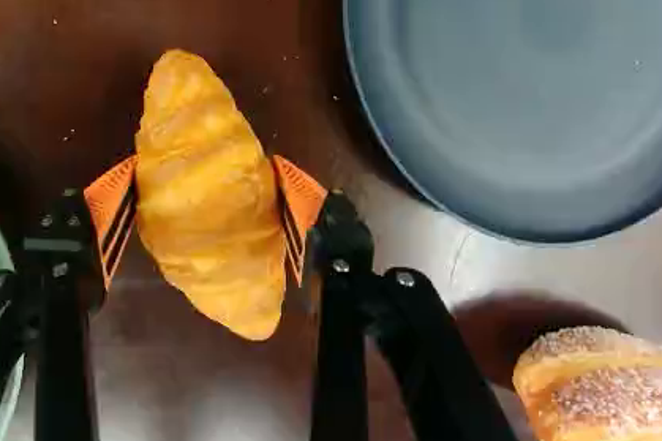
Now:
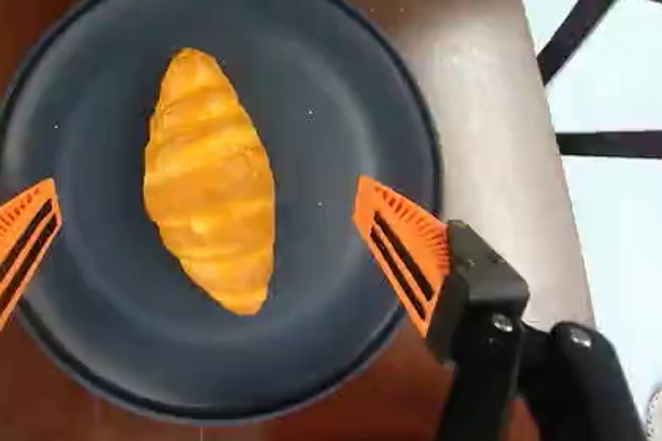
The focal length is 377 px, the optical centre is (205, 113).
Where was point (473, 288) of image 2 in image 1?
on the gripper
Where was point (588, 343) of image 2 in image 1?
on the gripper
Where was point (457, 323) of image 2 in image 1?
on the gripper
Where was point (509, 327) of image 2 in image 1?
on the gripper
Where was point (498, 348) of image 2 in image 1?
on the gripper
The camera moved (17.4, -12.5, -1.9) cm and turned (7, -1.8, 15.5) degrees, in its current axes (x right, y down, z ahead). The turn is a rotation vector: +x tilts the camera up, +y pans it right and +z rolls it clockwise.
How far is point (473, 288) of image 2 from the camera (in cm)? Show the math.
Match in image 1: it moves with the camera, so can't triangulate
Depth: about 10.4 cm
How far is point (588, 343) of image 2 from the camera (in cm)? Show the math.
Match in image 1: it moves with the camera, so can't triangulate
Depth: about 9.5 cm
